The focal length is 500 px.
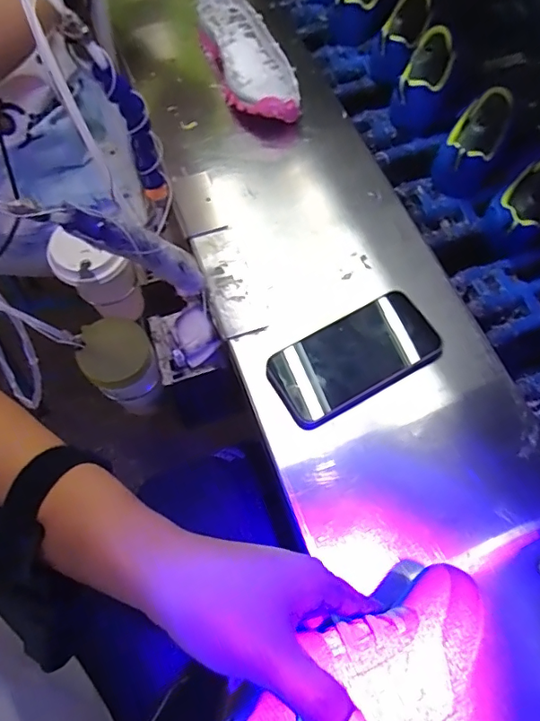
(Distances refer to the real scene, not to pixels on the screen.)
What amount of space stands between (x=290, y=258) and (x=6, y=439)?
0.33 metres

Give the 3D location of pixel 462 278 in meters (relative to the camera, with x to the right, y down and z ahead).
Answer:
(0.223, -0.095, 0.575)

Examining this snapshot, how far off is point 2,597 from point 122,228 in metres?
0.28

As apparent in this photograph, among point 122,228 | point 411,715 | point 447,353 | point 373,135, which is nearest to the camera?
point 411,715

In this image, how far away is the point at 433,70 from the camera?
0.63 metres

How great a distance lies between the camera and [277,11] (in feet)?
2.65

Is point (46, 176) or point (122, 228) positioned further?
point (46, 176)

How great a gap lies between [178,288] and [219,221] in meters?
0.11

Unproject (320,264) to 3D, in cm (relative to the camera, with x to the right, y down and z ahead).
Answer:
(5.4, -10.1, 53.2)

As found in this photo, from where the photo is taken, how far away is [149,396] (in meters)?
0.59

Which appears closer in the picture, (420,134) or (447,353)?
(447,353)

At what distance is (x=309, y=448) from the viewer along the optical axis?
61.2 centimetres

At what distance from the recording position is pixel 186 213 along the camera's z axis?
0.57 meters

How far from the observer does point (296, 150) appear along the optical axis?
61.8 centimetres

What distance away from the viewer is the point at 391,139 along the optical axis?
690 millimetres

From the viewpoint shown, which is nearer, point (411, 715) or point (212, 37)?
point (411, 715)

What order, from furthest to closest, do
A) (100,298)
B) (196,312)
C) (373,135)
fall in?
1. (373,135)
2. (100,298)
3. (196,312)

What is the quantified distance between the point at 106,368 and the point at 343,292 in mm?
258

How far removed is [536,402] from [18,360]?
804 mm

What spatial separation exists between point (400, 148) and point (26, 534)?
0.63m

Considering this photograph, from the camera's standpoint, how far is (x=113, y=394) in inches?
21.51

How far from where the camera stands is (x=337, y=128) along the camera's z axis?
64.3cm

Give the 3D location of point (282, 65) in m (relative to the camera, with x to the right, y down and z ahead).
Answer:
(0.016, -0.384, 0.662)
